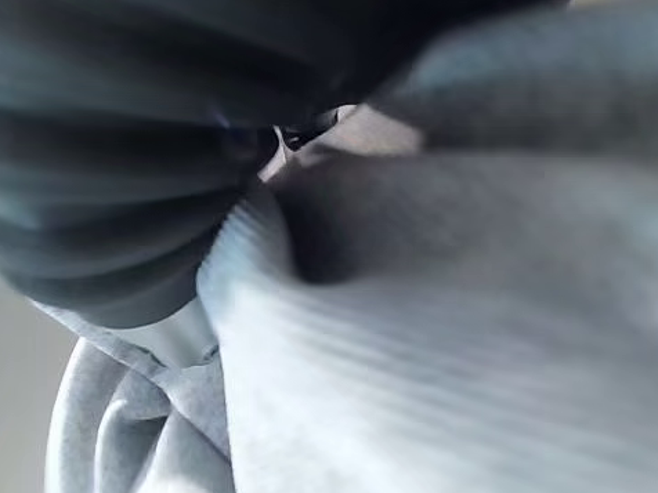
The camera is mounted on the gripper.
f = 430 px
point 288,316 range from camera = 84 millimeters
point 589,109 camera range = 93 millimeters
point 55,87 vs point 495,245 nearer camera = Point 55,87
